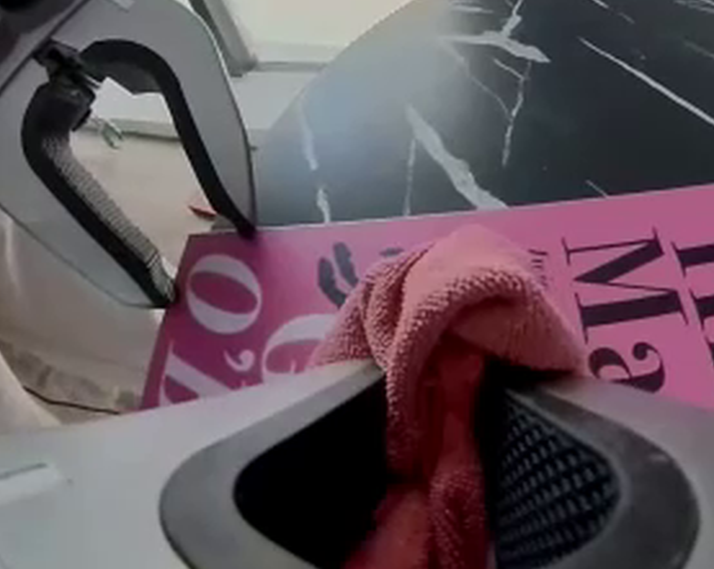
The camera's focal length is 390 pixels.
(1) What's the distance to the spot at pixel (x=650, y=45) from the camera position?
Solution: 7.4 inches
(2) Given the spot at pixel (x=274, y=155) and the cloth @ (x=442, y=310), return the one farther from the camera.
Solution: the spot at pixel (x=274, y=155)
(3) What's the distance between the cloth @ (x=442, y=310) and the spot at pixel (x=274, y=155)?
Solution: 7.0 inches
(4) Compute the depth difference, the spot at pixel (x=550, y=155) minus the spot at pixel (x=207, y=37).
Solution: 2.1 inches
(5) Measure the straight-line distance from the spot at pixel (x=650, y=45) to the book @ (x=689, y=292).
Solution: 8.1 inches
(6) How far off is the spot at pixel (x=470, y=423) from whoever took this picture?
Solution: 4.1 inches
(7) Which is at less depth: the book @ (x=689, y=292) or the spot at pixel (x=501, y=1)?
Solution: the book @ (x=689, y=292)
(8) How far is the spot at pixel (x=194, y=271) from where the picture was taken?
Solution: 6.7 inches
